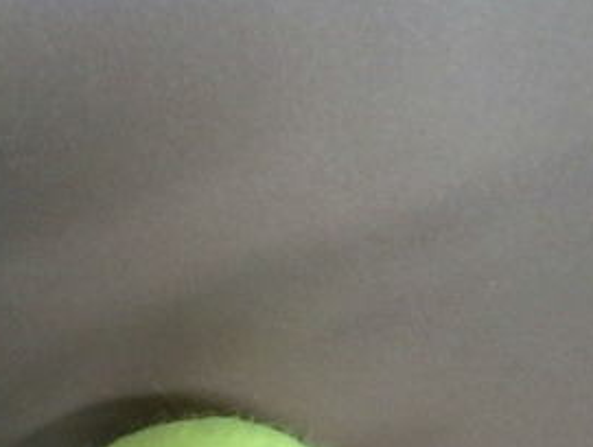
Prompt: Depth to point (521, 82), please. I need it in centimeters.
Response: From where the picture was taken, point (521, 82) is about 15.7 centimeters away.

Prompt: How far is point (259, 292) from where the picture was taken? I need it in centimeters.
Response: Looking through the camera, point (259, 292) is about 16.2 centimeters away.

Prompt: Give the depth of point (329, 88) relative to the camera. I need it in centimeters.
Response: Point (329, 88) sits 15.2 centimeters from the camera.

